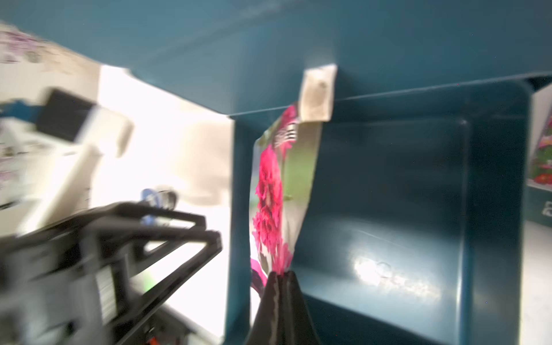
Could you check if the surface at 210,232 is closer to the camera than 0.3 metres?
Yep.
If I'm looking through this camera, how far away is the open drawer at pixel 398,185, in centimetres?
16.6
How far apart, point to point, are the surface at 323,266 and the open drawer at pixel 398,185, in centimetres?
9.9
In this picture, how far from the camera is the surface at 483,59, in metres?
0.067
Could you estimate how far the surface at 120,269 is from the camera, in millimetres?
112
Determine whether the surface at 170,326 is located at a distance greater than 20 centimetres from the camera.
Yep.
